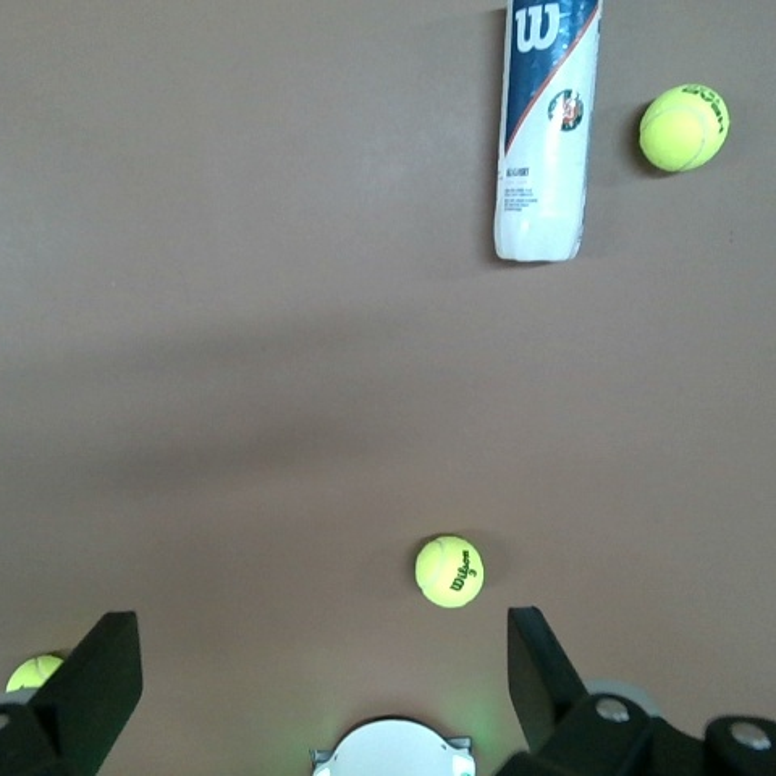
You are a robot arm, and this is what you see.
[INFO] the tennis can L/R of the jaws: Right
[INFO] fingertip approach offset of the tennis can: 0.348 metres
